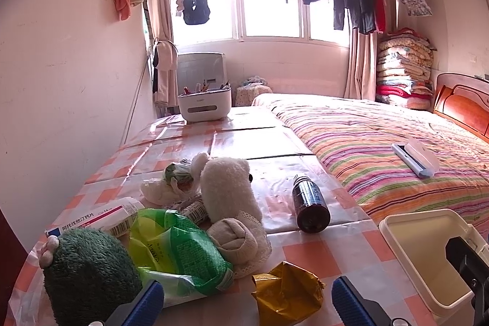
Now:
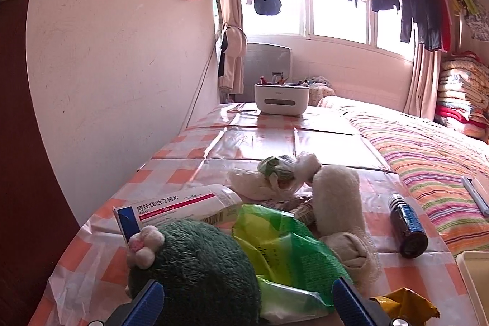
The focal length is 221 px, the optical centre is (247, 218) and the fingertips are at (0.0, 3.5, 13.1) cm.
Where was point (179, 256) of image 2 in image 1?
[66, 253]
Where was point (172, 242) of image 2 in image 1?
[63, 244]
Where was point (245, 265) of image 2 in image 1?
[117, 257]
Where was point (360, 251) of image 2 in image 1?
[237, 233]
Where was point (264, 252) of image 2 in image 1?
[151, 247]
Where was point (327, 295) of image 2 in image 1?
[201, 277]
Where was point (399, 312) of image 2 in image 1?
[281, 287]
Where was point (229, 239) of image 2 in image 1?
[107, 238]
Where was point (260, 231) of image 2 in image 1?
[149, 230]
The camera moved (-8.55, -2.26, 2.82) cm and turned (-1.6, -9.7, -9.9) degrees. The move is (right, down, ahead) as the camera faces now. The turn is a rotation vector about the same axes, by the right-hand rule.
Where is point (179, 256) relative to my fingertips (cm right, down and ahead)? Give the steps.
Same point in image 1: (66, 253)
Lens distortion: too large to triangulate
Estimated depth ≈ 13.1 cm
Right of the camera ≈ -4.2 cm
Down from the camera ≈ 2.3 cm
Offset = (right, down, depth) - fingertips = (-4.2, 2.3, 13.1) - (0.0, 3.5, 13.1) = (-4.2, -1.2, 0.0) cm
Between the fingers? maybe
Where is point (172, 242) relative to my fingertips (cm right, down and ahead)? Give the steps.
Same point in image 1: (63, 244)
Lens distortion: too large to triangulate
Estimated depth ≈ 13.7 cm
Right of the camera ≈ -4.9 cm
Down from the camera ≈ 1.5 cm
Offset = (right, down, depth) - fingertips = (-4.9, 1.5, 13.7) - (0.0, 3.5, 13.1) = (-4.9, -2.0, 0.6) cm
Between the fingers? maybe
